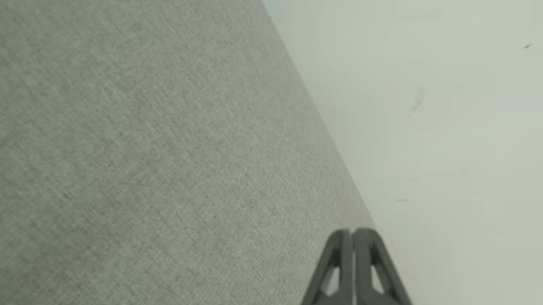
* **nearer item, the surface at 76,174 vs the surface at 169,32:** The surface at 76,174.
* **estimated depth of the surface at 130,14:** 20.0 centimetres.
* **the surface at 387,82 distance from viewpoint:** 54.8 centimetres.
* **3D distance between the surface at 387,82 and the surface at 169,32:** 39.1 centimetres.
